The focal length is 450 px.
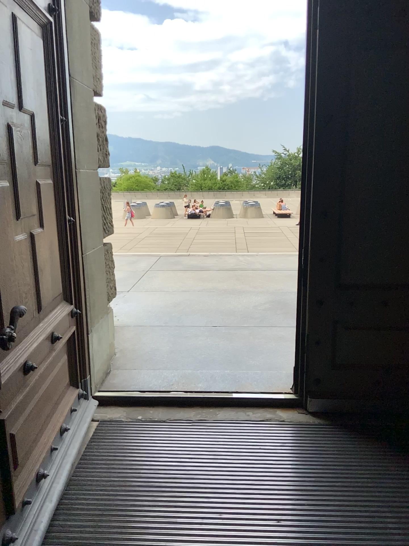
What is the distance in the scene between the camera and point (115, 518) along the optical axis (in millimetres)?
1975

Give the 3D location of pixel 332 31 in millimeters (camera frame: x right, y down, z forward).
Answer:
(676, -1273, 2408)

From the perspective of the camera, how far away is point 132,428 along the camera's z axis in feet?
8.70

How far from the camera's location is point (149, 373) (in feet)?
10.9

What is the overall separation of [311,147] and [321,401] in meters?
1.53

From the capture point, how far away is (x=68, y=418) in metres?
2.43

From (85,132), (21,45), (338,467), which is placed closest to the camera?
(21,45)

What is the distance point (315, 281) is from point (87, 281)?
1394 mm

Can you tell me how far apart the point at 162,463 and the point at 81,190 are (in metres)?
1.59

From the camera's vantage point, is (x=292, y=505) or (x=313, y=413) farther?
(x=313, y=413)

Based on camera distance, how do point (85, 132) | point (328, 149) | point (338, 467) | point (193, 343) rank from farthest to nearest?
point (193, 343), point (85, 132), point (328, 149), point (338, 467)

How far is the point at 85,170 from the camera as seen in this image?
2754 mm

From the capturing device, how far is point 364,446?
2.48 meters

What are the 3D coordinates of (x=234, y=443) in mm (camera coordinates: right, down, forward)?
(161, 954, 2510)

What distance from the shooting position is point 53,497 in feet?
6.50

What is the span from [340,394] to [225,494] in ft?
3.47

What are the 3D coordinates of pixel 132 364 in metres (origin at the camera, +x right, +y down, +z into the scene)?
(-0.56, 0.72, 3.47)

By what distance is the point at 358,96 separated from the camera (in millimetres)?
2475

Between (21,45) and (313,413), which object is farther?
(313,413)

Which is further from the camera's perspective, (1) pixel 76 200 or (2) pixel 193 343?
(2) pixel 193 343

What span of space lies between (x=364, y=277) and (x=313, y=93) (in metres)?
1.08

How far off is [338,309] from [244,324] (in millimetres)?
1771

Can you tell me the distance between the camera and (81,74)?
2.63 meters
